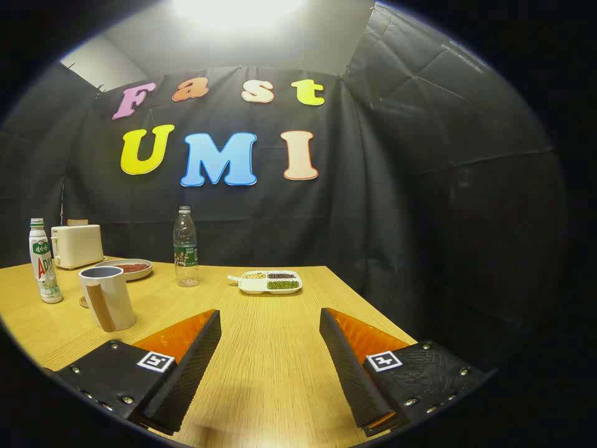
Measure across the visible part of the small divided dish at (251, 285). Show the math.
Actual size ≈ 15.0 cm
Opposite edges: (237, 282), (301, 282)
Size in pixels = 301 - 237 = 64 px
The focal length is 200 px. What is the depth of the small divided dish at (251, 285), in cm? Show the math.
Depth = focal length × actual size / size in pixels = 200 × 15.0 / 64 = 46.9 cm
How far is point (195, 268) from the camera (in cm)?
49.7
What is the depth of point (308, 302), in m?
0.398
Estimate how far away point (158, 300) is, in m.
0.365
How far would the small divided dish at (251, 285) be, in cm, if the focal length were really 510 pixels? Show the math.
Depth = focal length × actual size / size in pixels = 510 × 15.0 / 64 = 119.5 cm
